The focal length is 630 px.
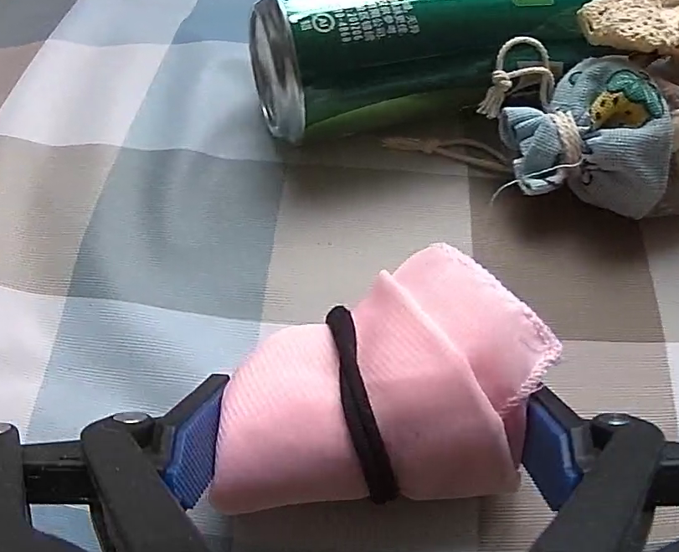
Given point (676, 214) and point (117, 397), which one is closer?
point (117, 397)

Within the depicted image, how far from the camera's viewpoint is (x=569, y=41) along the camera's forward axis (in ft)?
0.671

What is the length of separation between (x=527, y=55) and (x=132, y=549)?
0.646 ft

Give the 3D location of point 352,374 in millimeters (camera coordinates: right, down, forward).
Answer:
(2, 20, 124)

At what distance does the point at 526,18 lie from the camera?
19.8cm

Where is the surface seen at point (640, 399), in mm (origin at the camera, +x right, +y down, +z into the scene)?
(90, 38, 171)

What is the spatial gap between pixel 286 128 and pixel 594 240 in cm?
11.1

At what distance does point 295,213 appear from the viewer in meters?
0.204

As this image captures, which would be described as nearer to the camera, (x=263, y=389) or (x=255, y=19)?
(x=263, y=389)

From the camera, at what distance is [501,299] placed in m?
0.130

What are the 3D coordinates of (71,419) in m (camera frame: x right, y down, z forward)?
(-0.076, 0.041, 0.163)

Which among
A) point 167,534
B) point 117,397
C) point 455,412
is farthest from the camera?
point 117,397

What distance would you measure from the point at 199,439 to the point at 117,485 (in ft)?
0.117

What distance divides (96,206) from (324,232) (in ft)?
0.261

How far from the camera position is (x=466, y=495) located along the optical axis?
12.8cm

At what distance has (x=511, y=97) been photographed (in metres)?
0.206

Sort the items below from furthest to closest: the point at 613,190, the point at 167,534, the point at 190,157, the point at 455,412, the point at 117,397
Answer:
1. the point at 190,157
2. the point at 613,190
3. the point at 117,397
4. the point at 455,412
5. the point at 167,534

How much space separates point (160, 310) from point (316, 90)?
82 mm

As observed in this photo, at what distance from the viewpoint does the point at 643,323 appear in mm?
184

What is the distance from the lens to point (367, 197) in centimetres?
20.9

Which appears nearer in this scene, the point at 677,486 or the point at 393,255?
the point at 677,486

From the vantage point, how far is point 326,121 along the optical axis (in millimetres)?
197
